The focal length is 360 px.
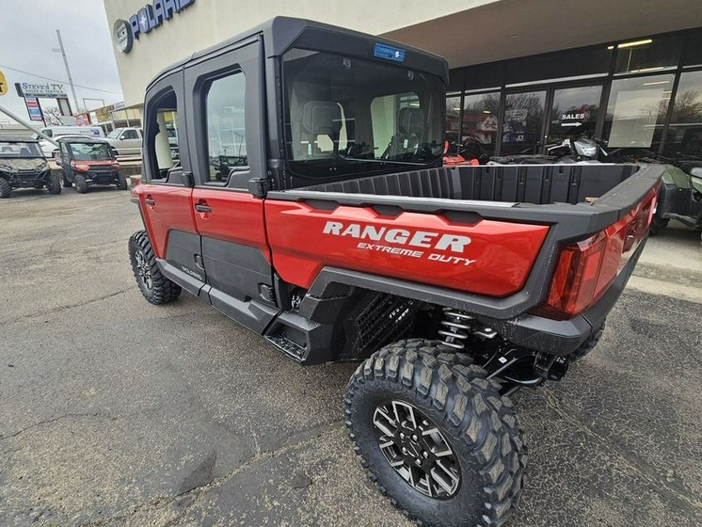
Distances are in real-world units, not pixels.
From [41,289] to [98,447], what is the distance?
3.88 meters

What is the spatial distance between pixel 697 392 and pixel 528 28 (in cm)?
680

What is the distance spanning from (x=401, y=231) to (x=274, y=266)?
1088 mm

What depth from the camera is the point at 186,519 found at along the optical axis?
6.16 feet

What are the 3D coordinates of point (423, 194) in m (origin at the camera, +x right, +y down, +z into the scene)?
(0.61, -0.58, 2.95)

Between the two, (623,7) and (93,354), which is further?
(623,7)

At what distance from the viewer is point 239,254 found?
8.53ft

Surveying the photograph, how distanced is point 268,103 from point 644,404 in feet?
10.1

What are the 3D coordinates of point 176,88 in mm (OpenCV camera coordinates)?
(-1305, -1316, 2730)

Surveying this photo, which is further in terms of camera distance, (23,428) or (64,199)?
(64,199)

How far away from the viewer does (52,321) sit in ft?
13.6

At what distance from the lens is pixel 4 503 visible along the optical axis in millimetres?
2012

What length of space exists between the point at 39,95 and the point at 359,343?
79.8m

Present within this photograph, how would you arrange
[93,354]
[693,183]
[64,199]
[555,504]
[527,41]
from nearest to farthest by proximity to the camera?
[555,504] → [93,354] → [693,183] → [527,41] → [64,199]

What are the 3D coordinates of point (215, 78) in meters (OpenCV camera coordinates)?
(-0.91, -1.25, 2.43)

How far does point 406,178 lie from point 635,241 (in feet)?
5.07

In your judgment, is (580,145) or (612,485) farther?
(580,145)

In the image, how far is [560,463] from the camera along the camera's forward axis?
2.04 metres

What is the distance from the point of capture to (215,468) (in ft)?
7.06

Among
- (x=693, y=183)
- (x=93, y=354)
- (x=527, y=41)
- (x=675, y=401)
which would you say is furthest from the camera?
(x=527, y=41)

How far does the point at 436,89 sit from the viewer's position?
2896 millimetres

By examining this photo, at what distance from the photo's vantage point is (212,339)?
11.7ft

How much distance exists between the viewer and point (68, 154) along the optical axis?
15477 millimetres
